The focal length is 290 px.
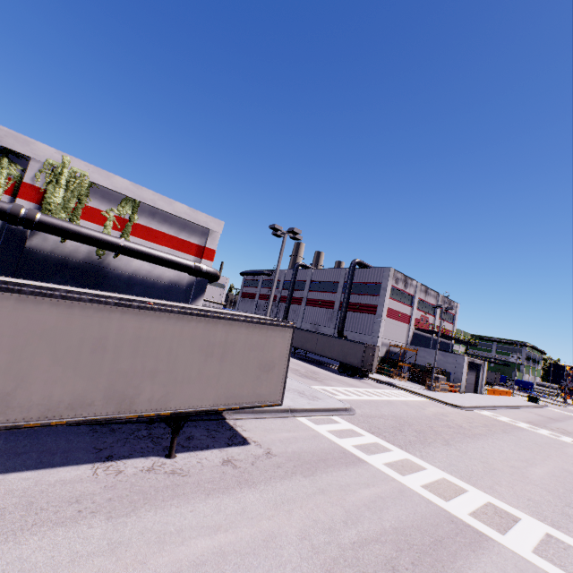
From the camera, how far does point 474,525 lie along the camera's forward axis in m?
7.68

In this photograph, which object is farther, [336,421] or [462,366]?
[462,366]

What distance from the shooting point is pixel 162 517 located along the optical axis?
5559 mm

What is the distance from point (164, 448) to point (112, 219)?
1611 centimetres

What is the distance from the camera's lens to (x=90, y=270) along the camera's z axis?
720 inches

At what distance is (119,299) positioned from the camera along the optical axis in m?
6.70

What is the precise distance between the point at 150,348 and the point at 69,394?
179cm

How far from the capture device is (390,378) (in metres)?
37.2

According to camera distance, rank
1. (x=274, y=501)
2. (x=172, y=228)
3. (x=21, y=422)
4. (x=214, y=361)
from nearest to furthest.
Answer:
(x=21, y=422)
(x=274, y=501)
(x=214, y=361)
(x=172, y=228)

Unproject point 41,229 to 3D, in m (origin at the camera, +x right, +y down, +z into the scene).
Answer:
(-13.48, -3.13, 15.77)

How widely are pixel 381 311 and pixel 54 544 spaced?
3927 centimetres

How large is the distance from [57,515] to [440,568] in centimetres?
744

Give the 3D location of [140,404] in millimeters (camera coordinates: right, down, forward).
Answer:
(-3585, 2883, 7016)

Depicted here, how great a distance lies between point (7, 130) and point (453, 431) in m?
30.7

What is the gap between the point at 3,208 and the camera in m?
14.7

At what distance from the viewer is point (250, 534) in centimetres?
562

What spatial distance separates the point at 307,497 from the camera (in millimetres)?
7301

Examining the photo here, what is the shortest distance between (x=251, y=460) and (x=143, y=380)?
4.07 meters

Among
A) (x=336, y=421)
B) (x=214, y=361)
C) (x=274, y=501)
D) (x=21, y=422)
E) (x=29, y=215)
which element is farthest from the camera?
(x=29, y=215)

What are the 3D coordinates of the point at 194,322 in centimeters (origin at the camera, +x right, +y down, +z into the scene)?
(-249, 99, 779)

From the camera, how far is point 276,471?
8.23 metres

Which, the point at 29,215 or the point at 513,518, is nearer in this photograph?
the point at 513,518

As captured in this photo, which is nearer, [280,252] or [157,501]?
[157,501]
